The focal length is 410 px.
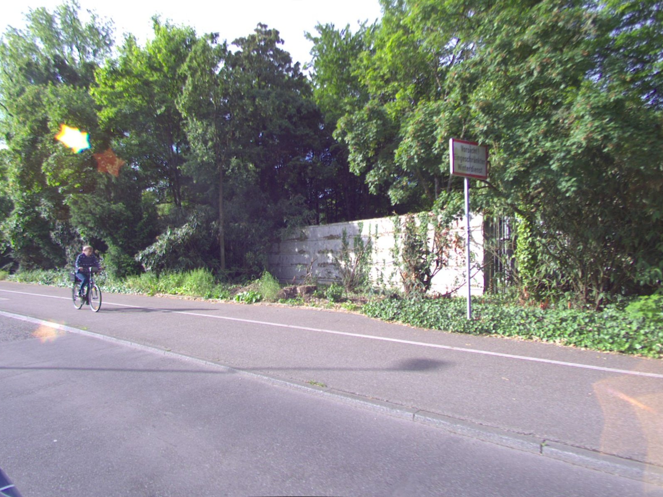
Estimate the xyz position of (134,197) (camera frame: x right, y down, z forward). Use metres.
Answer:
(-8.33, -2.09, 16.90)

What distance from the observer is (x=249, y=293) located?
10098 mm

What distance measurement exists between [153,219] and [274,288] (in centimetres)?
885

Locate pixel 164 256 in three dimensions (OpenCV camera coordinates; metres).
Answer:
(-7.19, 0.33, 17.33)

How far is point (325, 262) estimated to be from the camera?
1609 cm

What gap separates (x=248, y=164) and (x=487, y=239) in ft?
33.4

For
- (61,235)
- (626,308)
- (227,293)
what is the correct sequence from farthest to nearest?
(61,235)
(227,293)
(626,308)

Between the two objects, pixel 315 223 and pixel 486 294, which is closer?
pixel 486 294

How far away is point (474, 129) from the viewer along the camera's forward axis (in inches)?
288

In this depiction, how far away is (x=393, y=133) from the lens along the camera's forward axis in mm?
8047

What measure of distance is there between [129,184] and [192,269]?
6301mm

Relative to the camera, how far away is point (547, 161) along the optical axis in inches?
319

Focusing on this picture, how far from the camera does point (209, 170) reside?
21.4 meters

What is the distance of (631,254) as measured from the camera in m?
8.54

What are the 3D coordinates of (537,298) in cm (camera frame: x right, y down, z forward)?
(333, 79, 699)

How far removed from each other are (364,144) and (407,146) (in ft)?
3.65

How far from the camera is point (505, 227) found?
40.1ft

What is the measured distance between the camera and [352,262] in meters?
14.4

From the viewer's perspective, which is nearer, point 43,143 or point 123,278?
point 123,278

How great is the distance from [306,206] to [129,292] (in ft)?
31.9

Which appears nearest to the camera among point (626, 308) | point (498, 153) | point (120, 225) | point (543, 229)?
point (626, 308)

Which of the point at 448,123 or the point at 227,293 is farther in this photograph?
the point at 227,293

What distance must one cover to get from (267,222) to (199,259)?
7.20 metres
